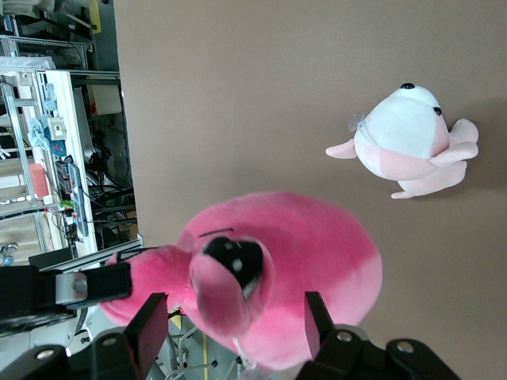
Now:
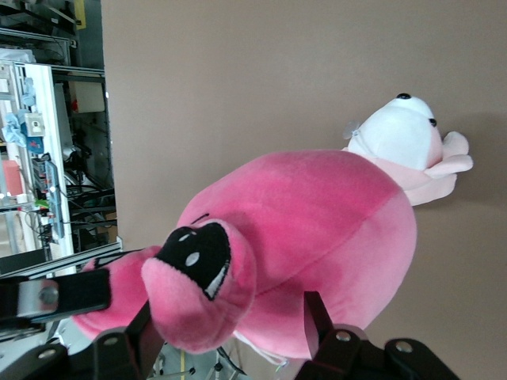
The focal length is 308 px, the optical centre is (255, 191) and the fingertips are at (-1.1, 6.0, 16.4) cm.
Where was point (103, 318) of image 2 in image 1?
[126, 305]
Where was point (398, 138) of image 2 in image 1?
[402, 129]
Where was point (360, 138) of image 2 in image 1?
[365, 129]
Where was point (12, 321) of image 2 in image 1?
[51, 307]
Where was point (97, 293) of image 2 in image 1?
[120, 283]
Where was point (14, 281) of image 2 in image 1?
[52, 273]
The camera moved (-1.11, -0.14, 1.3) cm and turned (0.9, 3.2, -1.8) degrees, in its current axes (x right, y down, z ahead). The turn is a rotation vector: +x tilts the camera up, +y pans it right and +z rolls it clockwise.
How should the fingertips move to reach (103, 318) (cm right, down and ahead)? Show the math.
Match in image 1: (126, 305)
Lens distortion: small
Corrected for the turn = (126, 305) rotated by (-0.9, -3.2, 1.8) degrees = (101, 309)
Parallax in y = 309 - 318 = -9 px, too small to triangulate
Estimated depth: about 19.8 cm
Right of the camera: about -9.9 cm
Down from the camera: about 8.3 cm
From the fingertips = (right, down, depth) - fingertips = (-9.9, 8.3, 19.8) - (-1.1, 6.0, 16.4) = (-8.8, 2.3, 3.4) cm
Would closing now pinch that exact spot? no
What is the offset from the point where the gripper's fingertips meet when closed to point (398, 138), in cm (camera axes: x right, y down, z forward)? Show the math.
Match in image 1: (402, 129)
Lens distortion: small
Corrected for the turn = (402, 129) rotated by (-0.9, -3.2, 1.8) degrees = (383, 140)
Parallax in x = 383 - 398 = -15 px
Pixels from centre = 383 - 255 = 128 px
Depth = (focal length * move right - pixels from centre * move ahead) / parallax = (308 * (-1.11) - 128 * 1.3) / (-15) = (-341.88 - 166.4) / (-15) = -508.28 / (-15) = 33.9 cm
Right of the camera: about 15.9 cm
Down from the camera: about -5.8 cm
From the fingertips = (right, down, depth) - fingertips = (15.9, -5.8, 33.9) - (-1.1, 6.0, 16.4) = (17.0, -11.8, 17.5) cm
Would closing now pinch that exact spot? no
